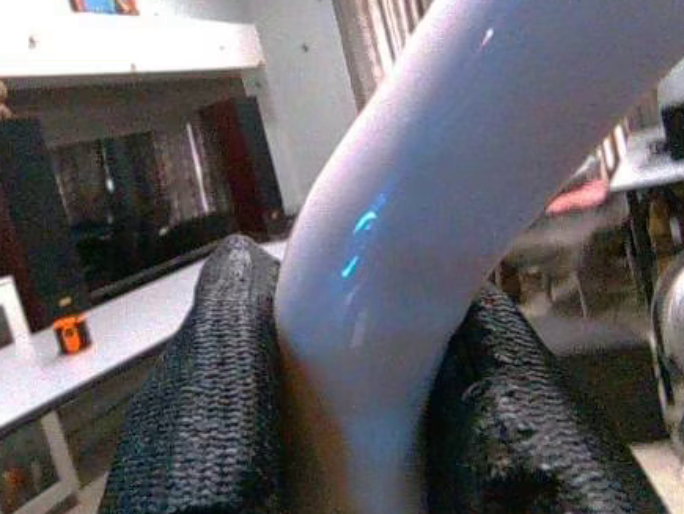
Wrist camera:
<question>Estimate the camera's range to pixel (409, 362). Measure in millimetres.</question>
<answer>Depth: 69 millimetres.</answer>
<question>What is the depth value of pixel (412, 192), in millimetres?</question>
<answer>Somewhere near 66 millimetres.</answer>
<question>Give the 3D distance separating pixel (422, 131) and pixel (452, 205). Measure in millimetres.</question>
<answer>It's about 8 millimetres.</answer>
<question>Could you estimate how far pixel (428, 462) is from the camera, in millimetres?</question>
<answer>That's 73 millimetres.</answer>
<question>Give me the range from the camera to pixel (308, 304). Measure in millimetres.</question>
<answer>Somewhere near 70 millimetres.</answer>
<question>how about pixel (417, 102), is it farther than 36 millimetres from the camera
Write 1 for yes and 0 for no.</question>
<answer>1</answer>
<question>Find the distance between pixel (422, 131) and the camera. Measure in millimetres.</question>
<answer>Approximately 65 millimetres.</answer>
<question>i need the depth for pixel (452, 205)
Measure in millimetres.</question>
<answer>Somewhere near 66 millimetres.</answer>
